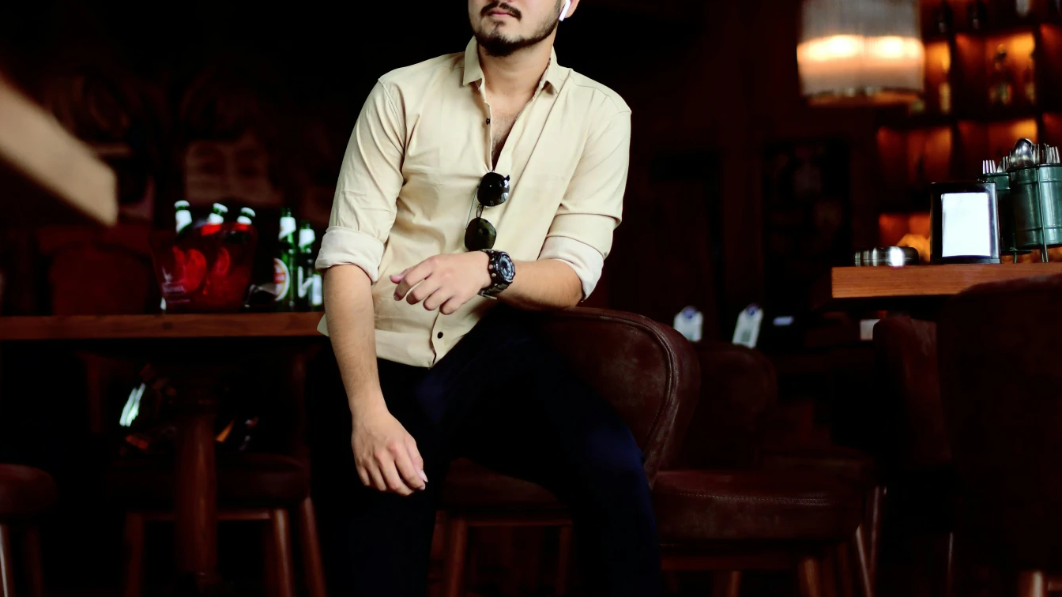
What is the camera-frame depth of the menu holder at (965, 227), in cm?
358.4
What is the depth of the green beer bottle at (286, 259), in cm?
407.4
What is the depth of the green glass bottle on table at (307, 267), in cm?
427.9
